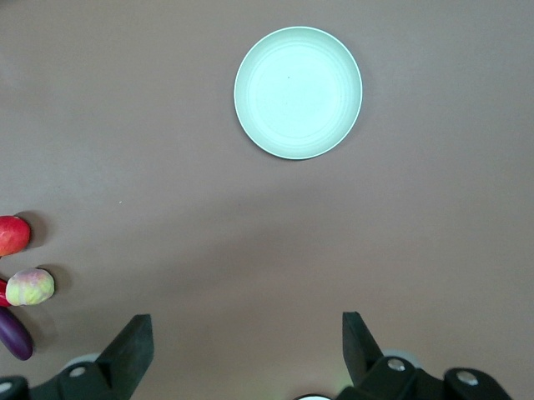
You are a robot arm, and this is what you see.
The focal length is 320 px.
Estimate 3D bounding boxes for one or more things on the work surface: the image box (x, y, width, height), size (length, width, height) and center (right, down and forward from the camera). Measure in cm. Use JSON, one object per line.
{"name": "light green plate", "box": [234, 27, 128, 132], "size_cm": [22.0, 21.9, 1.5], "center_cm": [5.3, -18.7, 57.7]}

